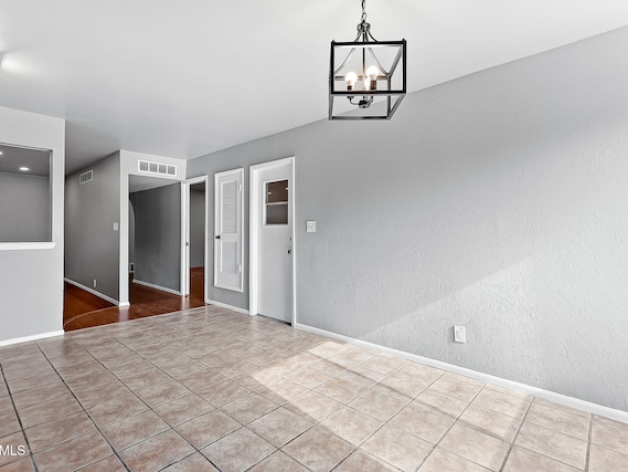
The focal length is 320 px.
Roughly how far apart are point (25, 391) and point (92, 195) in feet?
14.8

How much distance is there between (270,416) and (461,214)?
6.76 ft

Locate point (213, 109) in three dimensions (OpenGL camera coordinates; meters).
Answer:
(-1.04, 1.30, -3.30)

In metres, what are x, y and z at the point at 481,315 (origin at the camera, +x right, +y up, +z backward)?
(1.30, -0.62, -2.56)

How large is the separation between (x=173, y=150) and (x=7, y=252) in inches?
99.6

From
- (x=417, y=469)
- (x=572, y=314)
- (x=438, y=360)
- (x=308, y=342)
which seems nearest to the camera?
(x=417, y=469)

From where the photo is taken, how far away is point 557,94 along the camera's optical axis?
227 cm

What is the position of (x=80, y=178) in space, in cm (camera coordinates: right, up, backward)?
(-473, 116, -633)

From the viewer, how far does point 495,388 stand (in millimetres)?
2454

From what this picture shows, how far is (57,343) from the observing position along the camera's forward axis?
3.20 m

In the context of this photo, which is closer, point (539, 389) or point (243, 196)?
point (539, 389)

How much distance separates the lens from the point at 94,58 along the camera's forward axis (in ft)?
7.47

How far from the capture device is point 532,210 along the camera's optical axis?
92.9 inches

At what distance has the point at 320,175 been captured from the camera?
3619 millimetres

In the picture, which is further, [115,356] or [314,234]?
[314,234]

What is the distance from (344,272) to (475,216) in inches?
53.7

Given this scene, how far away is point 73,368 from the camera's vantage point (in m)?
2.61

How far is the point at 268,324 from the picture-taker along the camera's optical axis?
400 cm

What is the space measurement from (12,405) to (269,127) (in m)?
3.35

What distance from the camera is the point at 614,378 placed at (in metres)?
2.09

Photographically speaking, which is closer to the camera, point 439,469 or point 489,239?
point 439,469

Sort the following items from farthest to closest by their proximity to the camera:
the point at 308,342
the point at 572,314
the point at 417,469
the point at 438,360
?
the point at 308,342 > the point at 438,360 > the point at 572,314 > the point at 417,469

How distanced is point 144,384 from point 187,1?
254 centimetres
